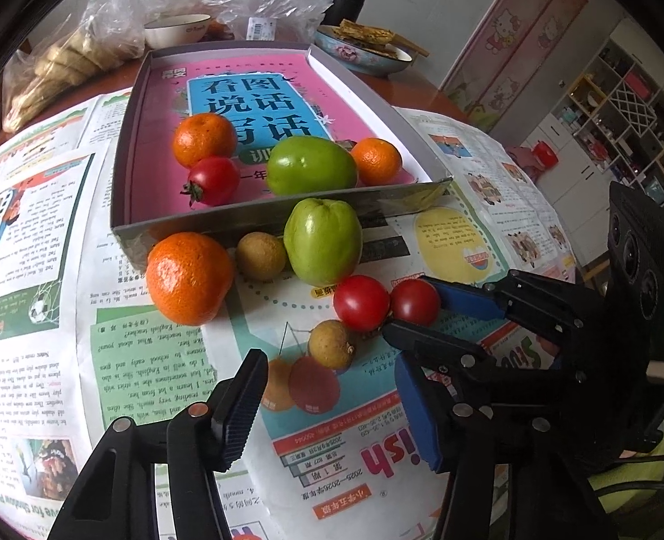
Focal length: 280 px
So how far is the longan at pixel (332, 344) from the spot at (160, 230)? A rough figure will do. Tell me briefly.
Around 10 cm, point to point.
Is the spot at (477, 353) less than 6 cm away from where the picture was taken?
no
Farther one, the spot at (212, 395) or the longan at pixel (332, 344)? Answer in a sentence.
The longan at pixel (332, 344) lies farther out.
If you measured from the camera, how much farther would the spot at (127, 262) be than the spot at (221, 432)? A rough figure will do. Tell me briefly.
Estimated 6 cm.
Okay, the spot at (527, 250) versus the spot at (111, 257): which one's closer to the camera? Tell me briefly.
The spot at (111, 257).
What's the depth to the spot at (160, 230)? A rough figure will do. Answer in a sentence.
The spot at (160, 230) sits about 11 cm away.
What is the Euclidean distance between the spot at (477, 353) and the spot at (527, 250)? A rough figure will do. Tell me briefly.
About 23 cm, straight-line.
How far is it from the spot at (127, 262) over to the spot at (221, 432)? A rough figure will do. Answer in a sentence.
That's roughly 12 cm.
